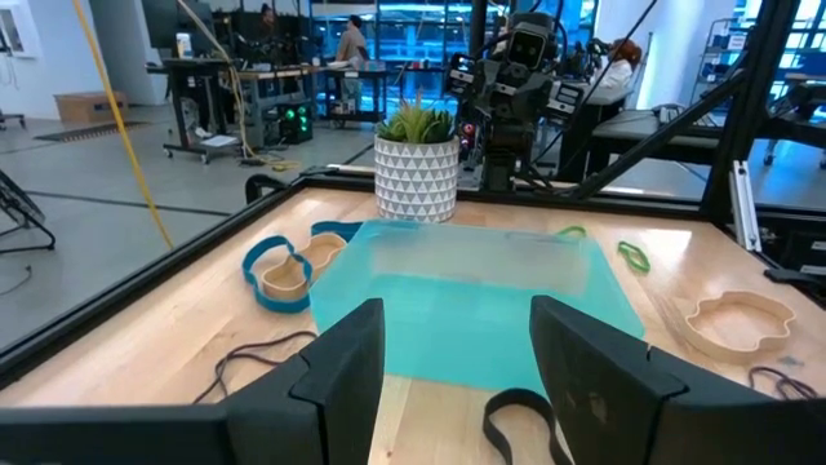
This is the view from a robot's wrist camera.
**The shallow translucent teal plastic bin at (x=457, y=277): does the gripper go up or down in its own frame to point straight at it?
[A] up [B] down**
[B]

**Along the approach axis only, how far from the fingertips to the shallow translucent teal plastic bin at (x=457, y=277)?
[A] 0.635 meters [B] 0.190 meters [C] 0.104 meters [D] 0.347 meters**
[D]

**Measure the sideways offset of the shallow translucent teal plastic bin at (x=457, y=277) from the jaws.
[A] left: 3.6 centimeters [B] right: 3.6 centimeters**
[B]

